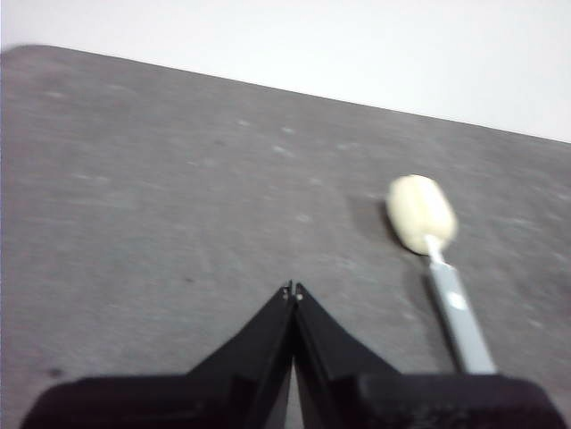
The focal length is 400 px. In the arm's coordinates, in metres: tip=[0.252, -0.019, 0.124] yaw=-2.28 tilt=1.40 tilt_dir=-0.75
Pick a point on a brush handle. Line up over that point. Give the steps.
Brush handle: at (475, 357)
Going straight down, the gripper lands: below the picture
Error right in the picture ≈ 0.147 m
Error up in the picture ≈ 0.084 m
Picture right, in the arm's axes = (cos(yaw), sin(yaw)) = (cos(-2.28), sin(-2.28)) = (-0.651, -0.759)
Picture up, in the arm's axes = (-sin(yaw), cos(yaw)) = (0.759, -0.651)
Move = error right * picture right + error up * picture up = 0.147 * (-0.651, -0.759) + 0.084 * (0.759, -0.651) = (-0.032, -0.166) m
Goal = tip + move = (0.252, -0.019) + (-0.032, -0.166) = (0.220, -0.185) m
Length of the move = sqrt((-0.032)^2 + (-0.166)^2) = 0.169 m
Lined up already (within 0.02 m)? 0.169 >= 0.02, so no
